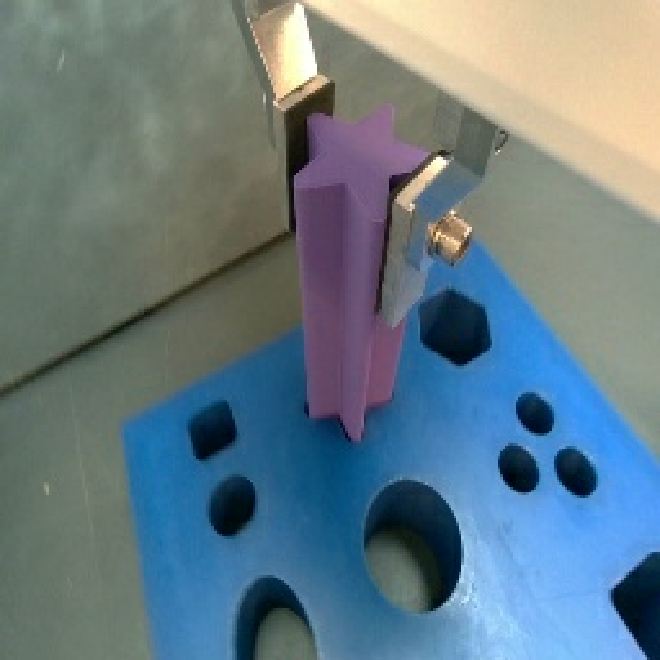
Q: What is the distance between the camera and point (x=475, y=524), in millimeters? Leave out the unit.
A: 178
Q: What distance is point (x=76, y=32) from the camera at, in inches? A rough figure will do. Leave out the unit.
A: 11
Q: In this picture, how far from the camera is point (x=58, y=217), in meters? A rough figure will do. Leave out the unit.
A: 0.28
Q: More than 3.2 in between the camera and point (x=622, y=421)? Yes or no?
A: Yes.
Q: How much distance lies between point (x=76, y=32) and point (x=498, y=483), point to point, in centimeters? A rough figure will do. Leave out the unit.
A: 34
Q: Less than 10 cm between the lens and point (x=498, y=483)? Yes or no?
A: No.
